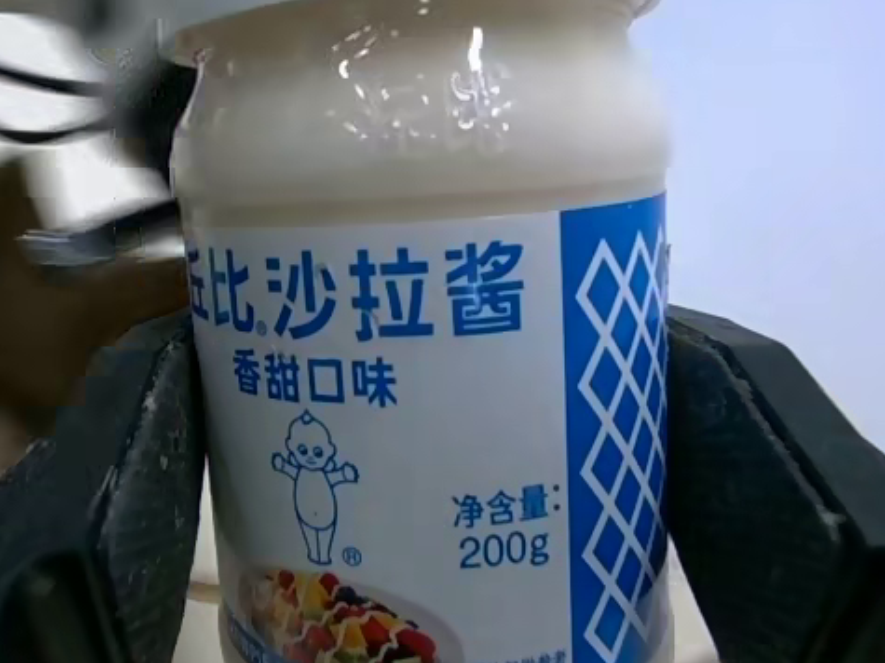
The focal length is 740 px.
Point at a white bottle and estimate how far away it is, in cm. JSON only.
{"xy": [422, 146], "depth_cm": 6.1}
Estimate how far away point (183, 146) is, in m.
0.076
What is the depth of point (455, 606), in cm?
6.8
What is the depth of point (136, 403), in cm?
7.1
